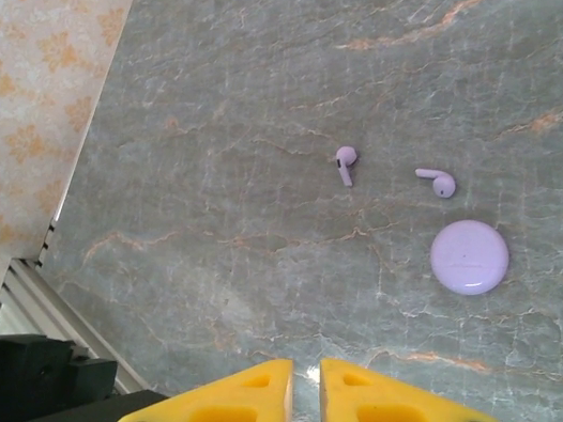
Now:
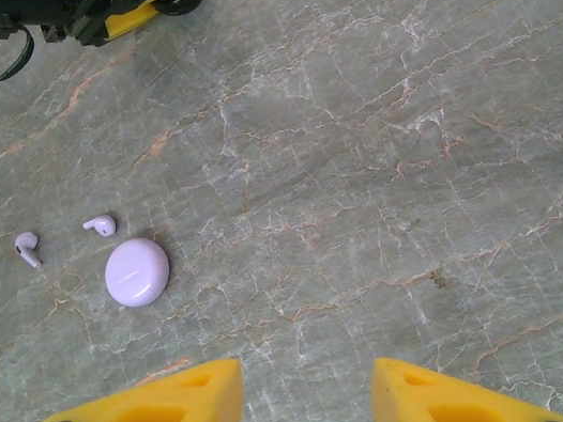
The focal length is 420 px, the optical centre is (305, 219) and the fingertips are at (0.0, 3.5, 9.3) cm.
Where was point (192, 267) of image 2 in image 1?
[532, 283]
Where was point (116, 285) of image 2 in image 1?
[444, 263]
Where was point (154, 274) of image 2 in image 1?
[495, 275]
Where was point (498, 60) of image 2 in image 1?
out of view
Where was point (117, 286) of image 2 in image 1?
[445, 265]
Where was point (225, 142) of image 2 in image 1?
out of view
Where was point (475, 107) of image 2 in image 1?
out of view
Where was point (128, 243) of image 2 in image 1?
[476, 224]
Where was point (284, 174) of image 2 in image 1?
out of view
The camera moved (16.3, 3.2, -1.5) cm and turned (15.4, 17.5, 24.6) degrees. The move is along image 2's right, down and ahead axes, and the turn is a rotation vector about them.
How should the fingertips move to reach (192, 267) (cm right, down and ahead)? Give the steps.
Same point in image 1: (532, 283)
Lens distortion: small
With the camera's turn undone = (532, 283) rotated by (-15.4, -17.5, -24.6) degrees = (423, 318)
Parallax in x = 423 - 192 = 231 px
Pixels from centre = 423 - 305 = 118 px
Depth = (focal length * move right - pixels from centre * move ahead) / parallax = (420 * 16.3 - 118 * (-1.5)) / 231 = (6846 - (-177)) / 231 = 7023 / 231 = 30.4 cm
Right of the camera = (x - centre x) * depth / focal length = (192 - 305) * 30.4 / 420 = -8.2 cm
Down from the camera = (y - centre y) * depth / focal length = (267 - 219) * 30.4 / 420 = 3.5 cm
Offset = (right, down, depth) - fingertips = (-8.2, 3.5, 30.4) - (0.0, 3.5, 9.3) = (-8.2, 0.0, 21.1) cm
If I closed now, would that point be between the fingertips? no
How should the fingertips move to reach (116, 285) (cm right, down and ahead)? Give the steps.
Same point in image 1: (444, 263)
Lens distortion: small
With the camera's turn undone = (444, 263) rotated by (-15.4, -17.5, -24.6) degrees = (347, 338)
Parallax in x = 347 - 116 = 231 px
Pixels from centre = 347 - 305 = 42 px
Depth = (focal length * move right - pixels from centre * move ahead) / parallax = (420 * 16.3 - 42 * (-1.5)) / 231 = (6846 - (-63)) / 231 = 6909 / 231 = 29.9 cm
Right of the camera = (x - centre x) * depth / focal length = (116 - 305) * 29.9 / 420 = -13.5 cm
Down from the camera = (y - centre y) * depth / focal length = (285 - 219) * 29.9 / 420 = 4.7 cm
Offset = (right, down, depth) - fingertips = (-13.5, 4.7, 29.9) - (0.0, 3.5, 9.3) = (-13.5, 1.2, 20.6) cm
If I closed now, would that point be between the fingertips? no
